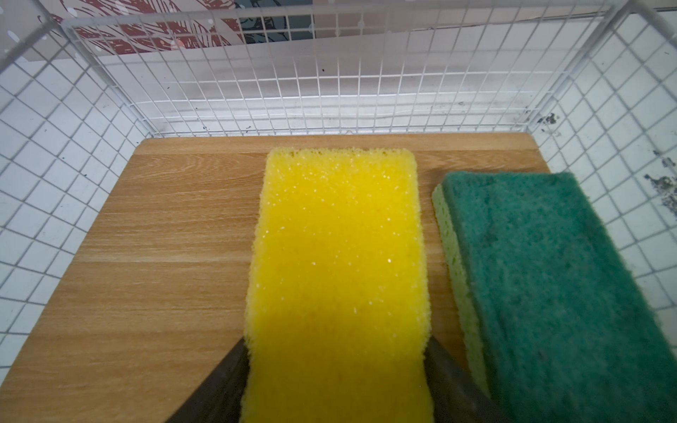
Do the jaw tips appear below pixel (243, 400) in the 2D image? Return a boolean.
False.
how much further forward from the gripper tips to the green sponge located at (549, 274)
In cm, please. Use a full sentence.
The along-axis distance from the fingertips to the green sponge located at (549, 274) works out to 1.7 cm.
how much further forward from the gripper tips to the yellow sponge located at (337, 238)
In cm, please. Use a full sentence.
The along-axis distance from the fingertips to the yellow sponge located at (337, 238) works out to 2.0 cm.
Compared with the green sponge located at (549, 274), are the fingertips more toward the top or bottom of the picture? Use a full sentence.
The fingertips are closer to the bottom edge than the green sponge located at (549, 274).
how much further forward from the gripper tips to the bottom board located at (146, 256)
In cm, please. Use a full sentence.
The along-axis distance from the fingertips to the bottom board located at (146, 256) works out to 4.8 cm.
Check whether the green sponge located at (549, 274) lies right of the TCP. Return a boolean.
True
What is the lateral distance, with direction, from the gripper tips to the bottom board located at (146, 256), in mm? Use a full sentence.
To be in line with the bottom board located at (146, 256), the fingertips should slide 106 mm to the left.
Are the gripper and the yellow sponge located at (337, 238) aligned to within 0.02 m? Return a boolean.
False
